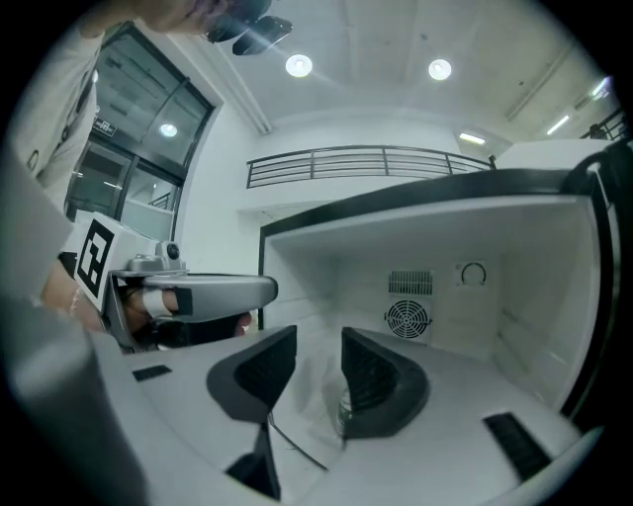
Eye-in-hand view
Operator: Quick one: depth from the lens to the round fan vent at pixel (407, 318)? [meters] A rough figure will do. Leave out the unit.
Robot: 0.26
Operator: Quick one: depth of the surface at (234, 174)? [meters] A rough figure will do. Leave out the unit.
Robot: 2.84
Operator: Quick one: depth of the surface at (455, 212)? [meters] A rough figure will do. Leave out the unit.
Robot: 0.08
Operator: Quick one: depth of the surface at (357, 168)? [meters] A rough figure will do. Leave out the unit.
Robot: 2.80
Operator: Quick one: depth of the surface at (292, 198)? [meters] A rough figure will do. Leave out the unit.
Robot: 2.79
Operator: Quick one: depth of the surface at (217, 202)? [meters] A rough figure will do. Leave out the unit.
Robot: 2.46
